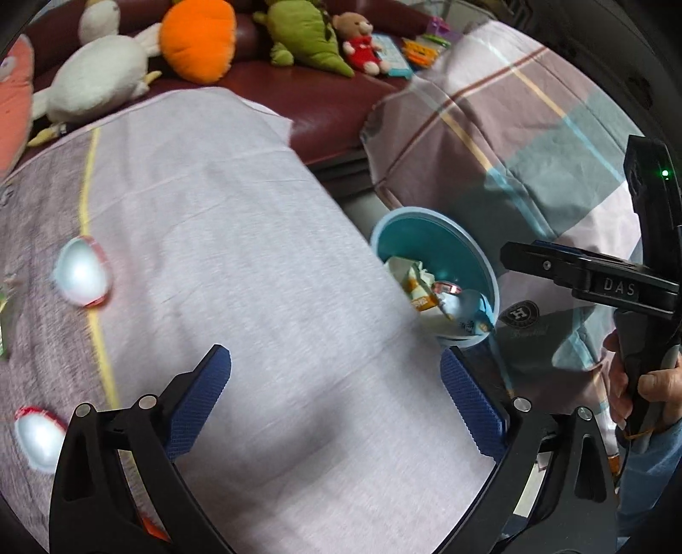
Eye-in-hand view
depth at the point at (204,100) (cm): 30.8
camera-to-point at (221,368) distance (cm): 9.7
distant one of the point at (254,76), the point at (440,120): point at (254,76)
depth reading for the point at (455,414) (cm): 18.8
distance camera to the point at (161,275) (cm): 17.7
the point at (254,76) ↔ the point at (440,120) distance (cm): 53.6
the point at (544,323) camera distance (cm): 34.1
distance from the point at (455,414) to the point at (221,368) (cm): 19.6
